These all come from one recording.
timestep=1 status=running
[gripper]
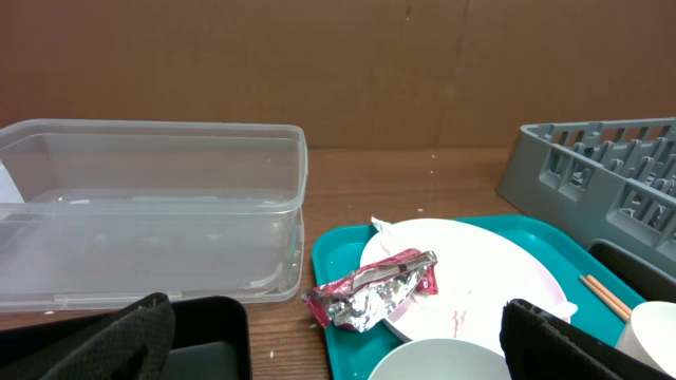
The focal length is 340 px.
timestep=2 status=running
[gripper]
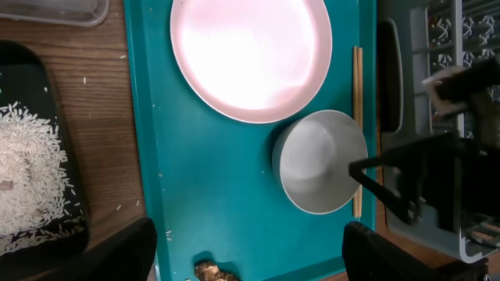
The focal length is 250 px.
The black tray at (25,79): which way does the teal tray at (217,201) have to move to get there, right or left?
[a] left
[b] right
a
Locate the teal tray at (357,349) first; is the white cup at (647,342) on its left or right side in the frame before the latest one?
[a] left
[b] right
b
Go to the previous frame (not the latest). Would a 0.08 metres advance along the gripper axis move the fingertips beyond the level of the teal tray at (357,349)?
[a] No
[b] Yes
a
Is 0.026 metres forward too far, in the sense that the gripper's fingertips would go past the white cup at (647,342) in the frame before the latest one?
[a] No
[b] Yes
a
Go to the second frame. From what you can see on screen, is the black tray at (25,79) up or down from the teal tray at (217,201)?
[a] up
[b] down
a
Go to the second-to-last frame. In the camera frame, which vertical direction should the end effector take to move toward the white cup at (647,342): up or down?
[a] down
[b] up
a
